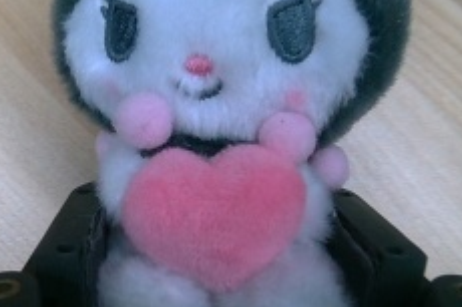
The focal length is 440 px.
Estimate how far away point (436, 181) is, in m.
0.151
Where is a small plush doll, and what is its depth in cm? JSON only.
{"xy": [229, 55], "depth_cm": 6.8}
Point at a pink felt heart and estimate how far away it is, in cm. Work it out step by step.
Pixel: (213, 211)
Edge pixels: (143, 169), (287, 244)
Size in pixels = √((287 − 143)² + (244 − 169)²) = 162 px
Real size ≈ 2.5 cm
Distance from the camera = focal length × real size ÷ size in pixels = 440 × 2.5 ÷ 162 = 6.8 cm
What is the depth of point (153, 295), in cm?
6.5
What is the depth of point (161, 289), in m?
0.065
